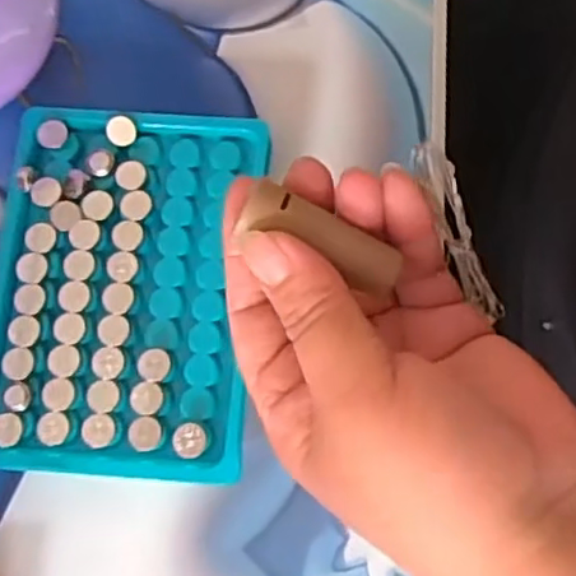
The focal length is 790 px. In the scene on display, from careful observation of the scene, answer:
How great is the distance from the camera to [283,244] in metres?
0.219

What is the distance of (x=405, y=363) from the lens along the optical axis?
20.9 centimetres

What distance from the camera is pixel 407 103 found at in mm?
315

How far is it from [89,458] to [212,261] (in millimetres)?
80

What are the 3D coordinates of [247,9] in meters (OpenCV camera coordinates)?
(-0.017, -0.118, 0.326)

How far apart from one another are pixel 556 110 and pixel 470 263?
0.324 feet

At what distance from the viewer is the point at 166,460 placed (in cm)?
27.8

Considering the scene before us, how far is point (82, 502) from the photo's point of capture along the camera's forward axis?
0.960 feet

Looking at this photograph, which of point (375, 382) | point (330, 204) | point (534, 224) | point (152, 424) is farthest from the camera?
point (534, 224)

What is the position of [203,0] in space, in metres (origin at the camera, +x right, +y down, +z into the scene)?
(-0.036, -0.122, 0.327)

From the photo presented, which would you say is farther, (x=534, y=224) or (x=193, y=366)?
(x=534, y=224)

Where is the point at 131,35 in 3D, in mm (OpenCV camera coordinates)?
(-66, -107, 329)

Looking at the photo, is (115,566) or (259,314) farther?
(115,566)

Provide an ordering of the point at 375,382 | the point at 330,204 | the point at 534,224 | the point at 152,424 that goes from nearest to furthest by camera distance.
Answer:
the point at 375,382 → the point at 330,204 → the point at 152,424 → the point at 534,224

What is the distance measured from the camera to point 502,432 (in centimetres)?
20.1

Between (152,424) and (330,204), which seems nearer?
(330,204)

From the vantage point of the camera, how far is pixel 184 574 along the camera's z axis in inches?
11.25

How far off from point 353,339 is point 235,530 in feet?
0.373

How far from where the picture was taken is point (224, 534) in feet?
0.943

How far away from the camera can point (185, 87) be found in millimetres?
318

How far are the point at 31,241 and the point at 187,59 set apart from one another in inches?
3.95

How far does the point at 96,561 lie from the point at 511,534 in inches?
6.24

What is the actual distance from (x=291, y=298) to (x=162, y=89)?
14.2cm
